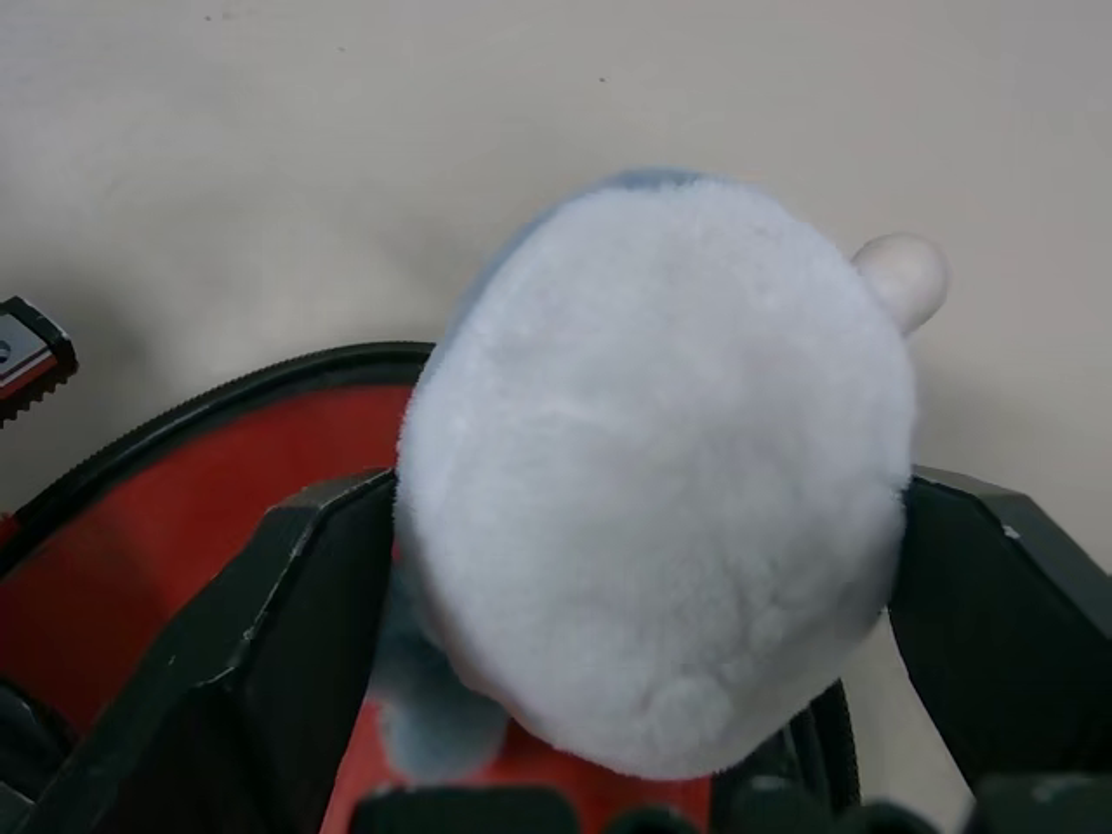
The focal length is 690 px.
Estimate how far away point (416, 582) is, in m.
0.083
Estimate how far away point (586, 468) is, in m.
0.078
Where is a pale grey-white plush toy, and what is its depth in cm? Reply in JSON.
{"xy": [669, 469], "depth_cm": 7.8}
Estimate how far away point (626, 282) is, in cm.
8.2
